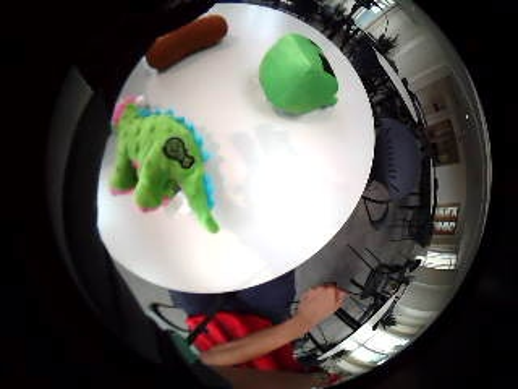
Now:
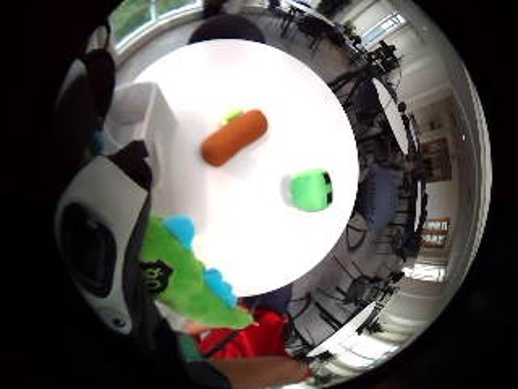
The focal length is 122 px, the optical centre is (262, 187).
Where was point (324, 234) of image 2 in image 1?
[340, 177]
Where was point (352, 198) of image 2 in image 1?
[369, 134]
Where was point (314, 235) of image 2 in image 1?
[324, 176]
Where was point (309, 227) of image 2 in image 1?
[313, 159]
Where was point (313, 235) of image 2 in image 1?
[321, 176]
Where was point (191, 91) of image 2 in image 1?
out of view
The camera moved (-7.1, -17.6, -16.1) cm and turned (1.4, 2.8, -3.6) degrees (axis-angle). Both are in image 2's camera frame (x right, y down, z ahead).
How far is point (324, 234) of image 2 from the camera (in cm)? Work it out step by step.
Match in image 1: (340, 177)
Lens distortion: too large to triangulate
Estimated depth ≈ 39.8 cm
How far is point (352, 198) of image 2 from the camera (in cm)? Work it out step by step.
Match in image 1: (369, 134)
Lens distortion: too large to triangulate
Estimated depth ≈ 44.2 cm
